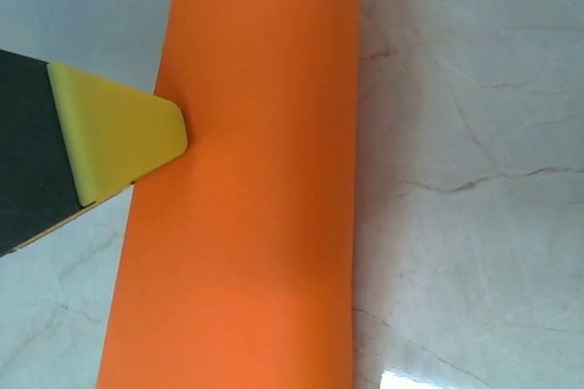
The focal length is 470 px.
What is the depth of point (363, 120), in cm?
16.7
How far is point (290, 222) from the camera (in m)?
0.145
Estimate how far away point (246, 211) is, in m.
0.147
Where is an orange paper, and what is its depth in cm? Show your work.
Pixel: (230, 324)
Endpoints: (134, 197), (352, 233)
Span in the image = sqrt((352 - 134)^2 + (233 - 197)^2) = 221 px
Actual span: about 7.7 cm
Depth = focal length * actual span / span in the image = 470 * 7.7 / 221 = 16.4 cm
